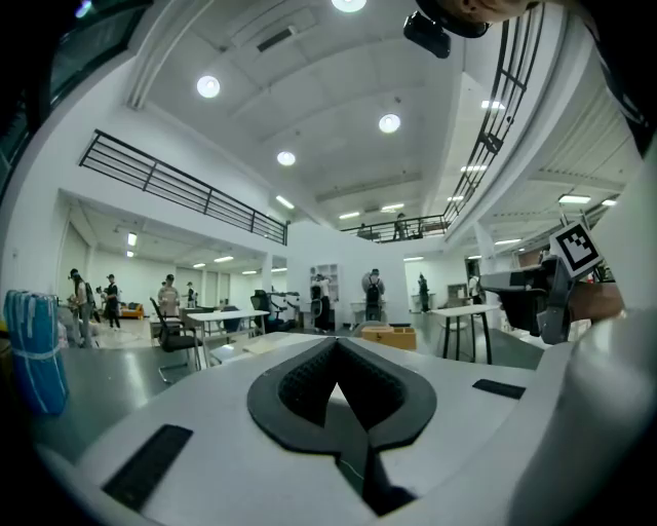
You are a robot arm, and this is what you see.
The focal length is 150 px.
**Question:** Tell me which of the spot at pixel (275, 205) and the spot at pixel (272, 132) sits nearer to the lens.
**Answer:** spot at pixel (272, 132)

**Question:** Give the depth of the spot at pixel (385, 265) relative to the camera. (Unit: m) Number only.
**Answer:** 4.29

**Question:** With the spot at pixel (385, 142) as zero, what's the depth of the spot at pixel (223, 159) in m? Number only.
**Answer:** -1.11

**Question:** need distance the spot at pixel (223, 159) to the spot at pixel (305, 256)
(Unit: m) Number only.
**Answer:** 4.01

